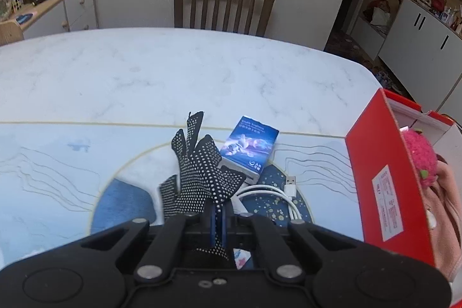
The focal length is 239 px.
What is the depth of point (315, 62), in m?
0.465
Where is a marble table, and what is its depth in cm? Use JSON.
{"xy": [161, 74], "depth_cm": 37.0}
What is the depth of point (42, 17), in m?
0.515
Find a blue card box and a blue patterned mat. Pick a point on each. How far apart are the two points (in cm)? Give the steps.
Blue card box: pixel (249, 148), depth ≈ 26.3 cm
Blue patterned mat: pixel (35, 160), depth ≈ 24.3 cm
Offset across the image ≈ 27.8 cm
Depth offset = 26.3 − 24.3 = 2.0 cm
Total distance = √(offset across the image² + depth offset²) = √(27.8² + 2.0²) = 27.9 cm
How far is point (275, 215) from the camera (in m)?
0.248
